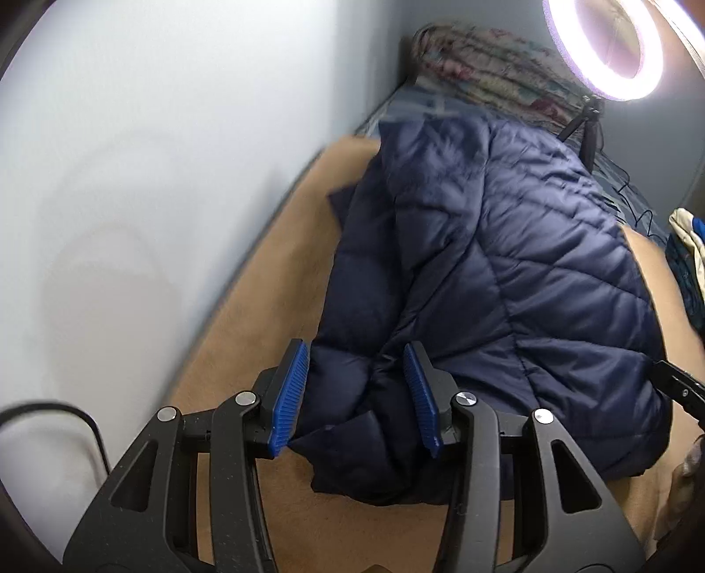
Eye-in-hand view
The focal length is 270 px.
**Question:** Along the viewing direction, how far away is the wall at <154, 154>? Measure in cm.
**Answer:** The camera is 9.4 cm from the wall at <154, 154>.

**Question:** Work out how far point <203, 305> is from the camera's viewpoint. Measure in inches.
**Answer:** 6.3 in from the camera.

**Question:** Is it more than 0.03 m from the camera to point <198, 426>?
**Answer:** yes

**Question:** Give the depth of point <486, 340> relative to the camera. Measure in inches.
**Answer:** Roughly 4.8 in.

